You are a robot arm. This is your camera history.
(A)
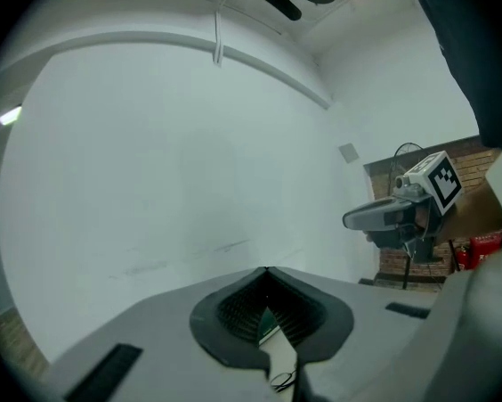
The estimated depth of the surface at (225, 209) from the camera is 505 mm.
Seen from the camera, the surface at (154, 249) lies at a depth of 364 mm.
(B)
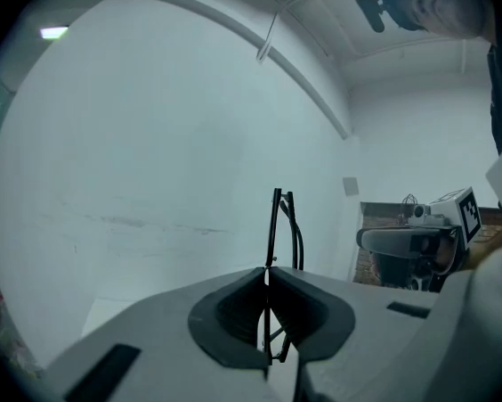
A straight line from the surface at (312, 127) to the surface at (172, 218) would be 1042 mm long.
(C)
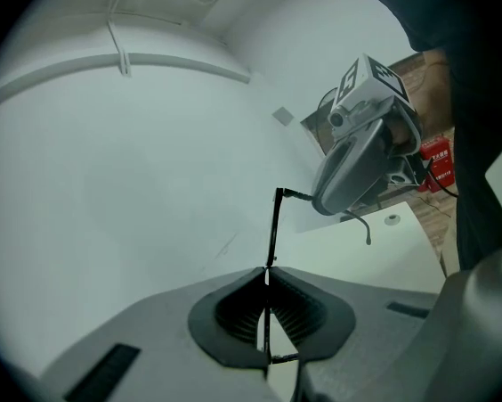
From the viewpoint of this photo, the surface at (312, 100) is 1157 mm away.
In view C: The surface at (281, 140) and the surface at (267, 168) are 537 mm apart.
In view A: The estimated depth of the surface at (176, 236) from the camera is 405 mm.
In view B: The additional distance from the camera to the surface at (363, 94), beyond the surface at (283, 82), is 527 mm.
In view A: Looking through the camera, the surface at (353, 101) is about 1063 mm away.
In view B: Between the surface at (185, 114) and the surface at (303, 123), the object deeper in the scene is the surface at (303, 123).
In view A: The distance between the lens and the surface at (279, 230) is 623 mm.
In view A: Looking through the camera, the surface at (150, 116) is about 387 mm away.
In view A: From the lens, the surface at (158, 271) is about 359 mm away.
